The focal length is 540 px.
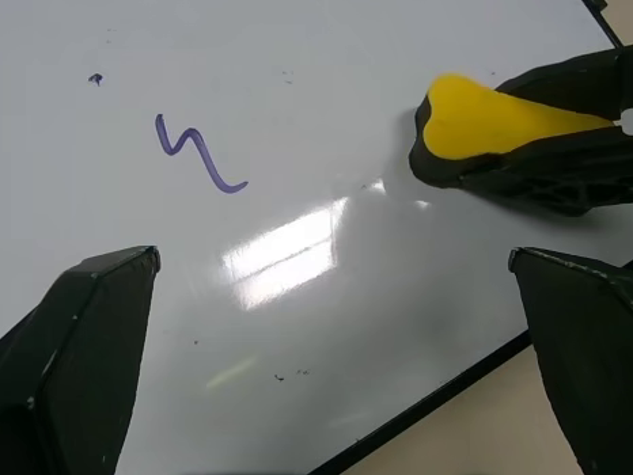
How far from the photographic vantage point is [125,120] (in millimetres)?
168

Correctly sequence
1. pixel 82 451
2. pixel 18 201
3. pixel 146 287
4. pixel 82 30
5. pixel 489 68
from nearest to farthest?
1. pixel 82 451
2. pixel 146 287
3. pixel 18 201
4. pixel 82 30
5. pixel 489 68

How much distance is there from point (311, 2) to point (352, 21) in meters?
0.02

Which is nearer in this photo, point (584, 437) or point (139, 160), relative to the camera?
point (584, 437)

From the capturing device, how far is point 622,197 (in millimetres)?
170

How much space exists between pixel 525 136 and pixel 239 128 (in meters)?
0.10

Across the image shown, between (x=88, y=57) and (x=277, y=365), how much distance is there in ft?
0.39

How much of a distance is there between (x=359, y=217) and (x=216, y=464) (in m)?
0.09

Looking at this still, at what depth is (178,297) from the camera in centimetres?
15.7

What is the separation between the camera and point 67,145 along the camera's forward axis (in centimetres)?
16.0

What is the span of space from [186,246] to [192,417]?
5.0 centimetres

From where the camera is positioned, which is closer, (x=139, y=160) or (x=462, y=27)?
(x=139, y=160)

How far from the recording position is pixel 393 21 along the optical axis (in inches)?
8.40

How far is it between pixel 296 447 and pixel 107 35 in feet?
0.48

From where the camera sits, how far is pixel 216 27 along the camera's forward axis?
7.43 inches

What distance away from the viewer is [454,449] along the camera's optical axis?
0.554 ft

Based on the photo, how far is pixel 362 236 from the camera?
0.591 ft

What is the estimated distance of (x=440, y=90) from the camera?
0.609ft

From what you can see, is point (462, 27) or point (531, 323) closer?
point (531, 323)

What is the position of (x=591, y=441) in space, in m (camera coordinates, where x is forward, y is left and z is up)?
(0.081, -0.041, -0.030)

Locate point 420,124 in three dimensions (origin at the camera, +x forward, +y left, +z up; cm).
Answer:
(18.7, -3.6, 4.0)

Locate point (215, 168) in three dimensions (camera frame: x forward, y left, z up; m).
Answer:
(0.172, 0.033, 0.022)

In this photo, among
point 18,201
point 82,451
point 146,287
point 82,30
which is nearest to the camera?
point 82,451
